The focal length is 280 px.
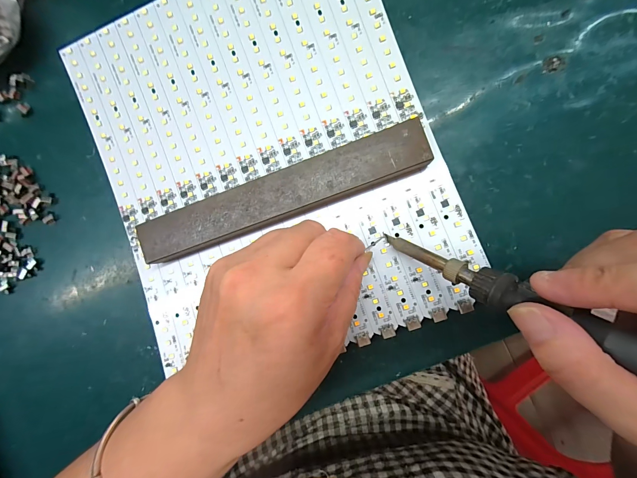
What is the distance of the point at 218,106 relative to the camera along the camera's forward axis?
21.2 cm

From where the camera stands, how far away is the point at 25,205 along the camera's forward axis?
0.228 metres

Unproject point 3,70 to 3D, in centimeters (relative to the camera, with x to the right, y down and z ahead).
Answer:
(-25.2, -13.4, 22.3)

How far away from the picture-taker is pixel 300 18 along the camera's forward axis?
0.663 ft

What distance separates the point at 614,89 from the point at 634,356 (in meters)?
0.184

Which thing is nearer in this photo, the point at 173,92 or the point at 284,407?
the point at 284,407

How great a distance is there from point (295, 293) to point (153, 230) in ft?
0.474

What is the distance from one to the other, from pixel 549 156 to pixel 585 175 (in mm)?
26

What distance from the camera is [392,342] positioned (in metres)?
0.204

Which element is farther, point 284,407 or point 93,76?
point 93,76

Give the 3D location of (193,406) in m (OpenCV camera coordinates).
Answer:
(-0.059, 0.079, 0.131)

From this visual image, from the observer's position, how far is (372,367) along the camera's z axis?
0.205 metres

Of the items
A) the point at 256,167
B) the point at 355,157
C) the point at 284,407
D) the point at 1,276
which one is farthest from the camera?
the point at 1,276

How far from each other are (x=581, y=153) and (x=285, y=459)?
0.323m

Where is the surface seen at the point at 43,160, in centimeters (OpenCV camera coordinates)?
(-22.7, -6.5, 23.1)

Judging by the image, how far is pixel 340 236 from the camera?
0.452 ft

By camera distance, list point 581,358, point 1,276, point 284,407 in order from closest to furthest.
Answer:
point 581,358 < point 284,407 < point 1,276

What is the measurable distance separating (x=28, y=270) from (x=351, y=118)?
0.946ft

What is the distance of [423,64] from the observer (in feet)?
0.644

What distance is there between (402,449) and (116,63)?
0.355 meters

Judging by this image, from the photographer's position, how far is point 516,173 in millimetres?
193

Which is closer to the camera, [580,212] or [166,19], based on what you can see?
[580,212]

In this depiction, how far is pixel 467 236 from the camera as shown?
186mm
